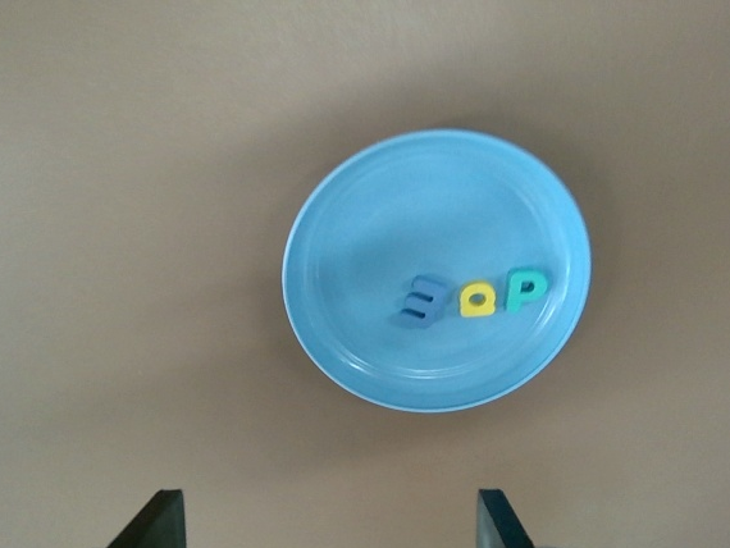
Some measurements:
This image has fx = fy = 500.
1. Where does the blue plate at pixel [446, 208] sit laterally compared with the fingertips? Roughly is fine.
0.06 m right
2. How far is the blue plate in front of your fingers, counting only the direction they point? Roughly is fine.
0.16 m
